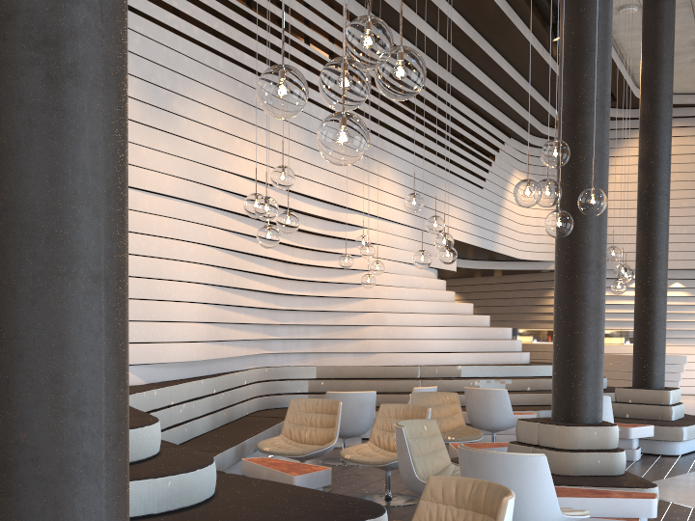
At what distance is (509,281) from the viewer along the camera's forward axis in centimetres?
2024

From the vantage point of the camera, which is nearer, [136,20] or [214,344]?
[136,20]

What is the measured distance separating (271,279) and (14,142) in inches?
325

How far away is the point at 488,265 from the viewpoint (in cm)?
1833

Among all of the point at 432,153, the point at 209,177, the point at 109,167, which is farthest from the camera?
the point at 432,153

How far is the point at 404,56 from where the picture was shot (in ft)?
9.12

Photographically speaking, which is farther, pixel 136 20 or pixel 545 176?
pixel 545 176

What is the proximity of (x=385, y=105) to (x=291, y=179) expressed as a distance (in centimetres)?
607

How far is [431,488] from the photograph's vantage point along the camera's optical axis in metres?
3.58

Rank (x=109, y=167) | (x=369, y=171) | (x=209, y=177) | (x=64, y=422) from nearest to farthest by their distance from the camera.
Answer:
1. (x=64, y=422)
2. (x=109, y=167)
3. (x=209, y=177)
4. (x=369, y=171)

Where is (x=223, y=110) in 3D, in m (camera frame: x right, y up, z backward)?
(-1.17, 1.40, -8.27)

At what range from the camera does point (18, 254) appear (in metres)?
1.45

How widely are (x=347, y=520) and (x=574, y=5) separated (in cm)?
442

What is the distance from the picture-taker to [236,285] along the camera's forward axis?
28.5 ft

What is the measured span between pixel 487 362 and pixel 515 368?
1.34 feet

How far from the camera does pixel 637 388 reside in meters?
10.1

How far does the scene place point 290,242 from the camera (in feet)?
31.9

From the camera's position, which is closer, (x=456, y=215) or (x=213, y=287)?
(x=213, y=287)

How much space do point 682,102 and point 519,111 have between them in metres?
3.73

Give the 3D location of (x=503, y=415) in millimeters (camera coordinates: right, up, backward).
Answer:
(1705, -1686, -9169)

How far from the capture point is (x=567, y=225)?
16.7 feet

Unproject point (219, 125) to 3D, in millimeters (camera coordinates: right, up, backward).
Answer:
(-1196, 1243, -8195)

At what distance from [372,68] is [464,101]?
12151 mm
